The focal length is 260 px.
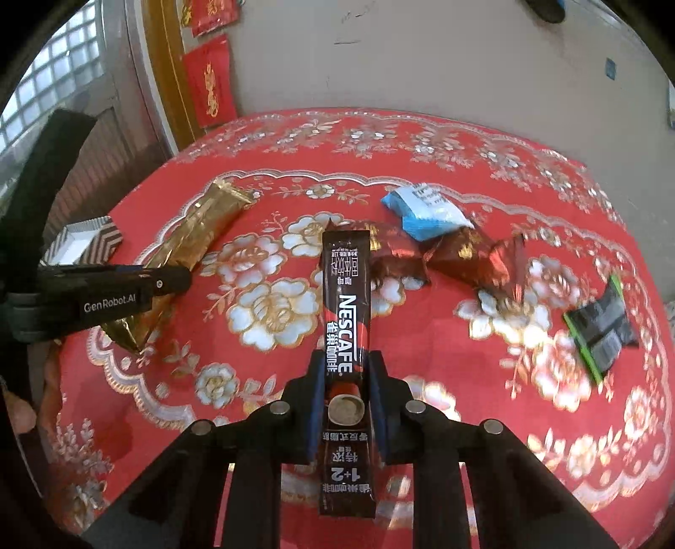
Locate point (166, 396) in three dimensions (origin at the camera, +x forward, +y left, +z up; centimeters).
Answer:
(12.8, 11.4, -6.8)

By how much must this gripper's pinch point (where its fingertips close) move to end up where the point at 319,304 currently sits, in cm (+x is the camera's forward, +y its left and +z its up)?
(3.6, 1.7, 2.8)

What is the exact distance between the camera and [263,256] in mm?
194

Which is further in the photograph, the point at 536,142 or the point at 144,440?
the point at 536,142

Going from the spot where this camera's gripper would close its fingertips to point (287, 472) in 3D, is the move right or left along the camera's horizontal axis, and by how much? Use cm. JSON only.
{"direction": "left", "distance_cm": 2.9}

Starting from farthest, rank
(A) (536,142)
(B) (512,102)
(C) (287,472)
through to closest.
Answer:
(A) (536,142) > (B) (512,102) > (C) (287,472)

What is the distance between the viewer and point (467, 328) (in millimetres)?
147

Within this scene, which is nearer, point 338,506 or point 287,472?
point 338,506

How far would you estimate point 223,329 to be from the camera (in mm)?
157

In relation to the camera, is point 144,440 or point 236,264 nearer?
point 144,440

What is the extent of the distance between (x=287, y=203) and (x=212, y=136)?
394 millimetres

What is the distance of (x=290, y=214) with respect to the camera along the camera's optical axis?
22.4 centimetres

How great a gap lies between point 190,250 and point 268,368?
0.117m

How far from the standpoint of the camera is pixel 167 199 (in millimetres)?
279

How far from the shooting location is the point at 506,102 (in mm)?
333

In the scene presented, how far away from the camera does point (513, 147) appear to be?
330 mm

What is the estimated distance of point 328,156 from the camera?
0.295 metres

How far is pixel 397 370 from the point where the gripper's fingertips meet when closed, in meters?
0.029

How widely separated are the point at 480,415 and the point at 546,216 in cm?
23.3

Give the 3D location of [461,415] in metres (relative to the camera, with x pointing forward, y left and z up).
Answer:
(0.117, -0.062, -0.066)

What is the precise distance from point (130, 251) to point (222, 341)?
19.8 centimetres

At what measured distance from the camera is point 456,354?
0.452 feet

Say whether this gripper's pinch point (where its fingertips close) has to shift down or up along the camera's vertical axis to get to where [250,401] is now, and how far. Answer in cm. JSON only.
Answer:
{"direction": "down", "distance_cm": 2.5}

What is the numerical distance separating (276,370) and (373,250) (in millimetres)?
90

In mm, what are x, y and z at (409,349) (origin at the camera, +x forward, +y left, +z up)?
(143, -37, -33)

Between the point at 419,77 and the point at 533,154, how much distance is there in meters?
0.260

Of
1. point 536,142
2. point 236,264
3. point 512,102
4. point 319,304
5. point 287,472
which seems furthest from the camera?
point 536,142
